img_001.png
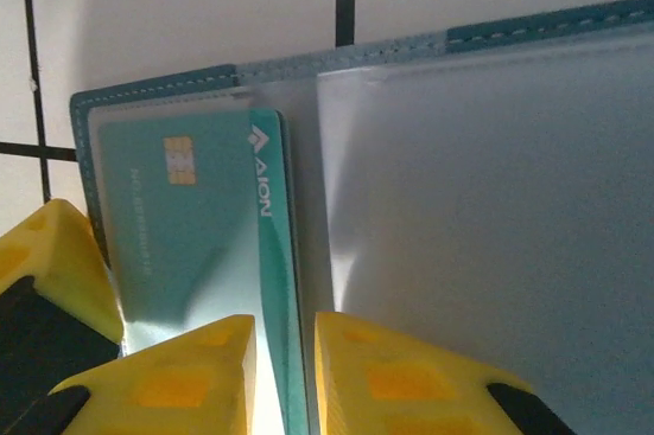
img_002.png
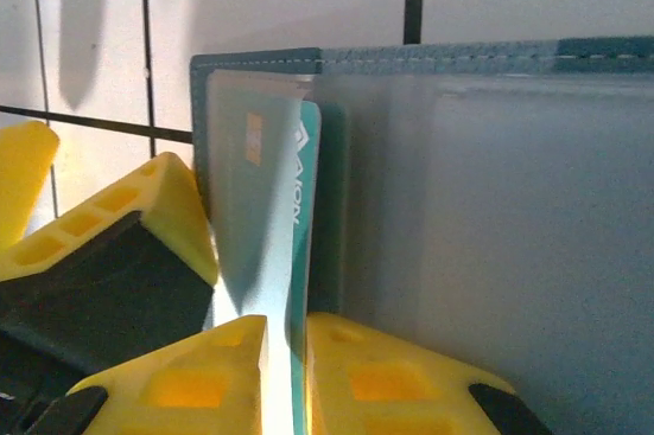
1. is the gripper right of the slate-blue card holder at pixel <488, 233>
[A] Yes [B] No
[B] No
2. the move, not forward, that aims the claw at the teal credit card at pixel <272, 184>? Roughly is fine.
Left: 3 millimetres; up: 19 millimetres.
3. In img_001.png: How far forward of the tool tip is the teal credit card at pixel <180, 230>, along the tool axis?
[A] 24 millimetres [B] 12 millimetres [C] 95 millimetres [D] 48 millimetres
[A] 24 millimetres
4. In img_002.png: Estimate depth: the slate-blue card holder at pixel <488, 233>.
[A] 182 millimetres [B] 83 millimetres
[B] 83 millimetres
